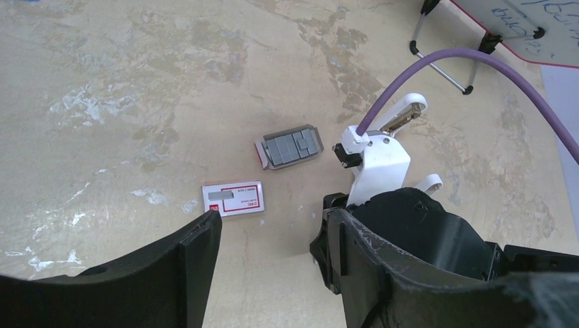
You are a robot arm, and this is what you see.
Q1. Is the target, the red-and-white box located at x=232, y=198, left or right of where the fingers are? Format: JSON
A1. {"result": "left"}

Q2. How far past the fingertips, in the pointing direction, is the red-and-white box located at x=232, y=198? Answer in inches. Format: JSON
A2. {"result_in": 4.7}

